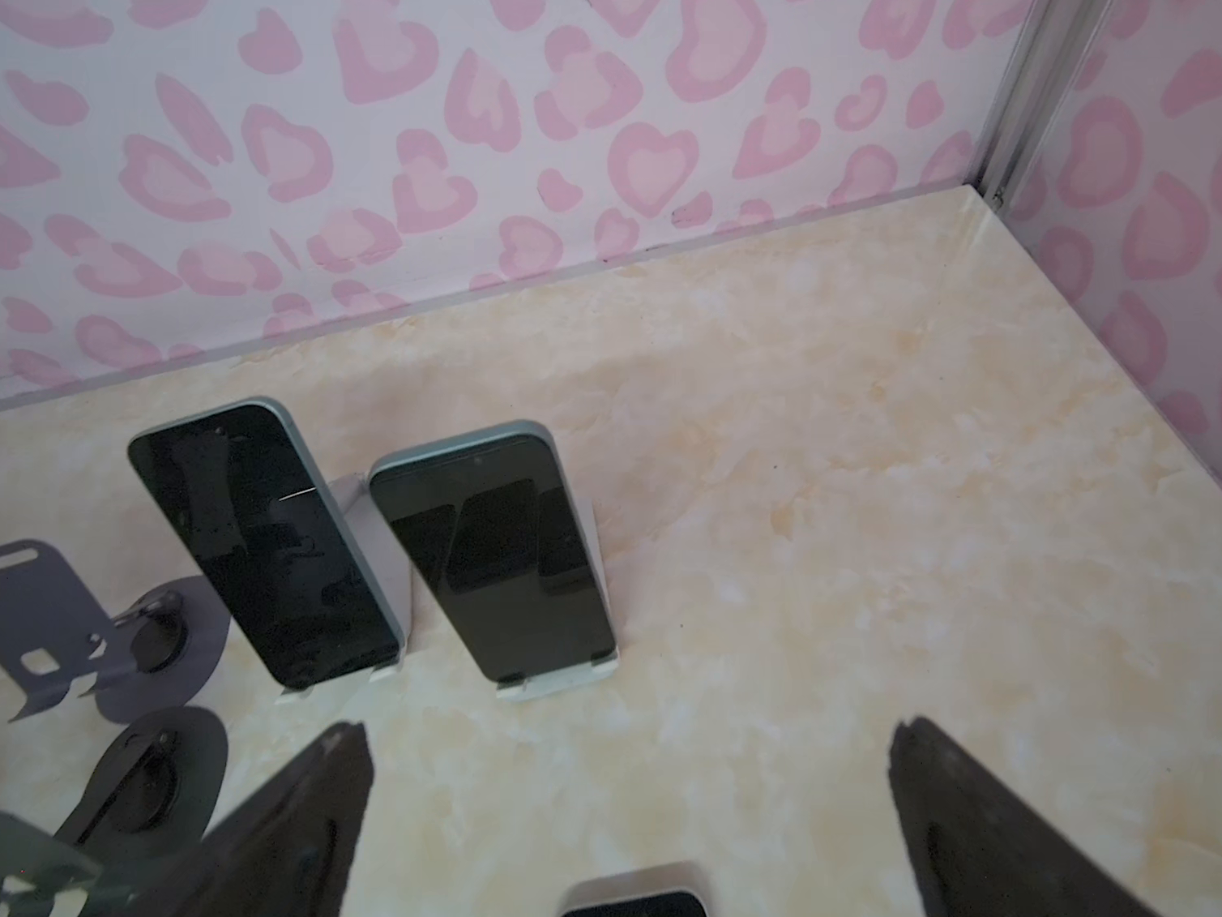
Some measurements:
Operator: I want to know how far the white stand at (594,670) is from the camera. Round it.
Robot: 11 in
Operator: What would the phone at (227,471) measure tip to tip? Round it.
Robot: 6 in
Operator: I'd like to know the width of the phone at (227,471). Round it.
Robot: 3 in
